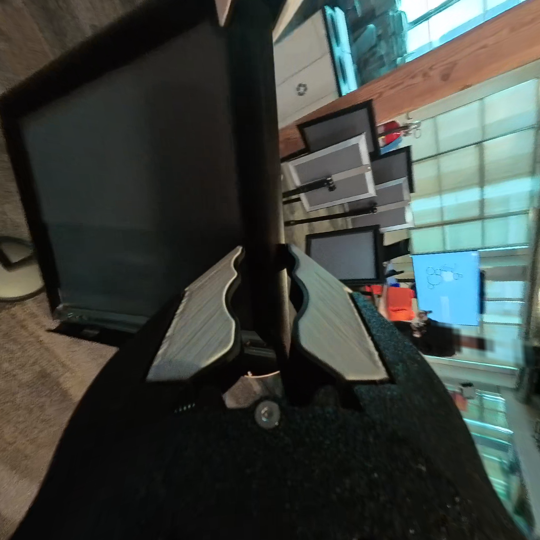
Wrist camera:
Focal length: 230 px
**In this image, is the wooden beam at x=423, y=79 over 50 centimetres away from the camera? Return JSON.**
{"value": true}

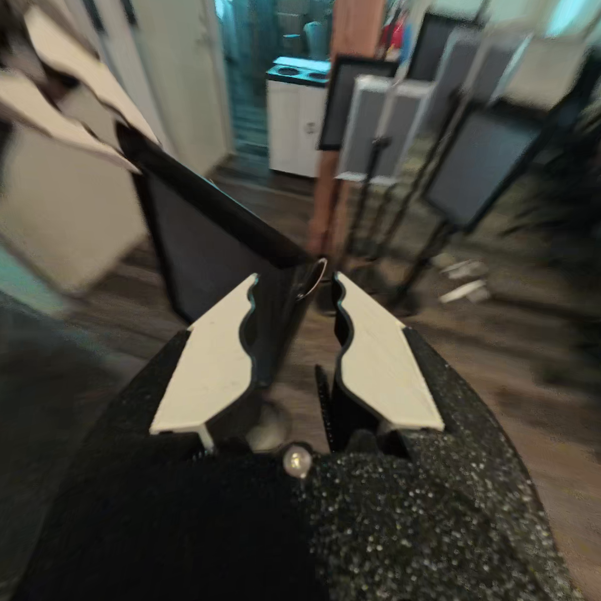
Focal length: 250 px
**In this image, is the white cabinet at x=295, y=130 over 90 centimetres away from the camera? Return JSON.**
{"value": true}

